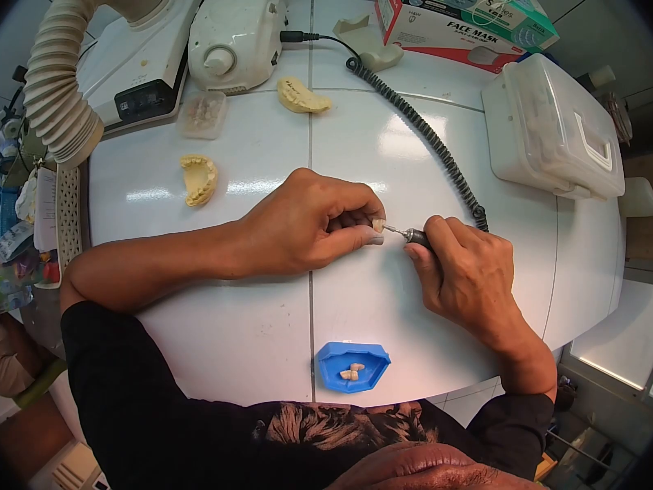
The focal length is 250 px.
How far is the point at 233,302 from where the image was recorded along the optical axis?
0.26 metres

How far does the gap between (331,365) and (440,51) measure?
43.2 cm

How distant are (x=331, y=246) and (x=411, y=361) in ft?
0.63

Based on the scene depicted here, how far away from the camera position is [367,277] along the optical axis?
268mm

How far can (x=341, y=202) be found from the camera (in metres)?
0.19

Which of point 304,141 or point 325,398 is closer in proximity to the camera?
point 304,141

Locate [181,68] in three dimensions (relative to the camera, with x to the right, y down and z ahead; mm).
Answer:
(-172, -208, 205)

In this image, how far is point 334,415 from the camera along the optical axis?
9.73 inches

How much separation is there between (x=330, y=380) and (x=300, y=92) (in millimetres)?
333

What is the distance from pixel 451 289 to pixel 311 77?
0.912 ft

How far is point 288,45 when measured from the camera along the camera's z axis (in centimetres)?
24.0

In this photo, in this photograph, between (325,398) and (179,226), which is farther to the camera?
(325,398)

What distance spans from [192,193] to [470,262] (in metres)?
0.28

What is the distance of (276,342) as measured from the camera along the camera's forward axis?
26.9 centimetres

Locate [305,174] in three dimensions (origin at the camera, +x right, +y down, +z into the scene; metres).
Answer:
(-0.016, -0.055, 0.192)

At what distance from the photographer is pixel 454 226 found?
9.04 inches

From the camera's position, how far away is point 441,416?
284 mm

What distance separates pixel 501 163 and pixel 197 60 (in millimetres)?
375

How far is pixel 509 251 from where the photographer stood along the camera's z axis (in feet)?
0.68

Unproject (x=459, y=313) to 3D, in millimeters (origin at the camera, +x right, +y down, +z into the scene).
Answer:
(130, 68, 214)
